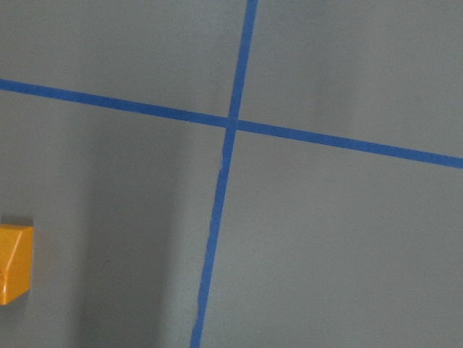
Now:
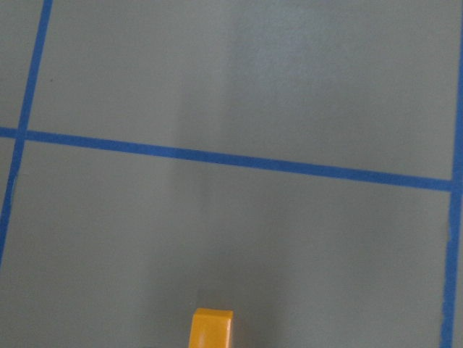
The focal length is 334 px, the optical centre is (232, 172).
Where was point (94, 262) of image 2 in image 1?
out of view
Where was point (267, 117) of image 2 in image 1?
[67, 52]
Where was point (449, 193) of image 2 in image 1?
[224, 128]
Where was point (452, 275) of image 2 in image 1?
[221, 197]
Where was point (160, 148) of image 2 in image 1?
out of view
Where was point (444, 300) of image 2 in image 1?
[213, 217]
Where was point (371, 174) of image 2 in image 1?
[159, 109]
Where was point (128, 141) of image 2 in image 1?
out of view
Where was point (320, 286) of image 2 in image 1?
[111, 205]
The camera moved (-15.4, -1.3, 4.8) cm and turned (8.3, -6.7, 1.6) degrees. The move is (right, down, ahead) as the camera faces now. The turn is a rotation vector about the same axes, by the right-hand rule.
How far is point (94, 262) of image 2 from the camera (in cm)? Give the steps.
Match in image 1: out of view, so can't triangulate
Estimated depth: about 30.4 cm
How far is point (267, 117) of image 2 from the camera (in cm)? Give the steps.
Match in image 1: (67, 52)
Lens distortion: small
Without the rotation = (67, 52) rotated by (-8.3, 6.7, -1.6) degrees = (116, 112)
Shift in x = 116 - 267 = -151 px
Pixels from centre = 116 - 232 = -116 px
Depth = (focal length * move right - pixels from centre * move ahead) / shift = (334 * (-15.4) - (-116) * 4.8) / (-151) = (-5143.6 - (-556.8)) / (-151) = -4586.8 / (-151) = 30.4 cm
